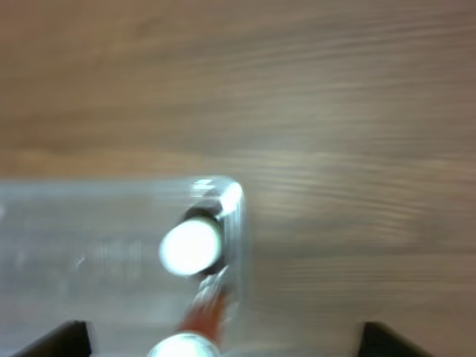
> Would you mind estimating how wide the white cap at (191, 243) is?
I'd say 0.04 m.
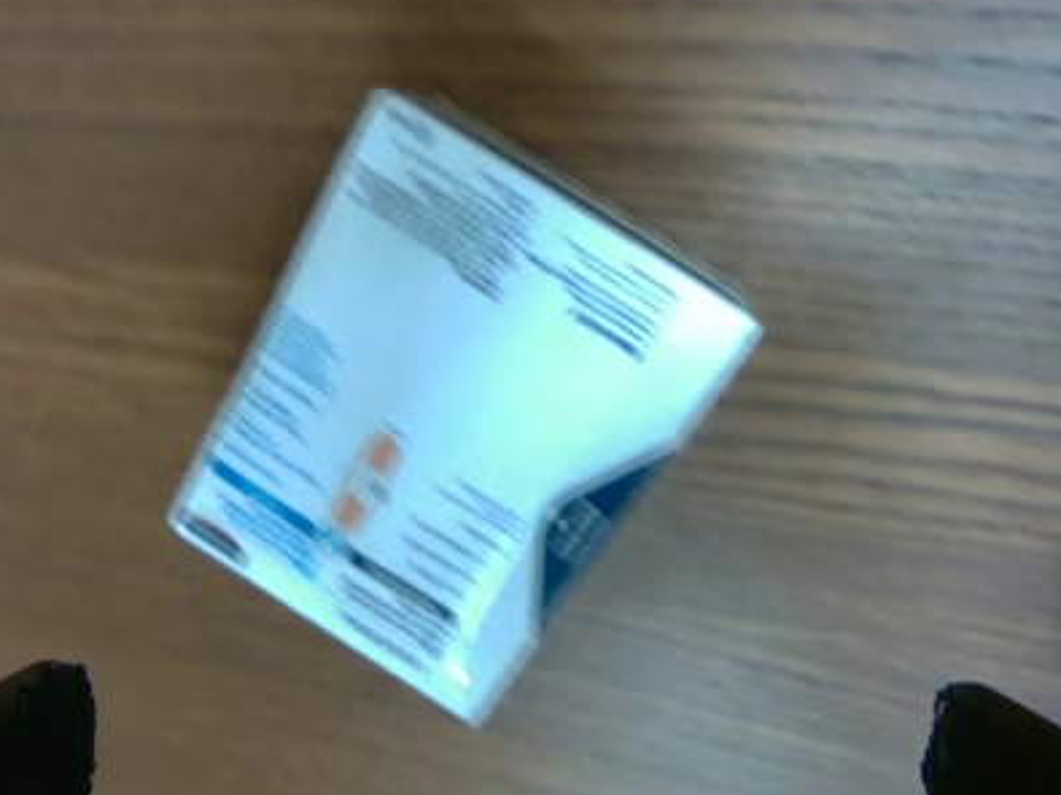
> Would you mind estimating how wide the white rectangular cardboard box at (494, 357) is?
I'd say 0.08 m.
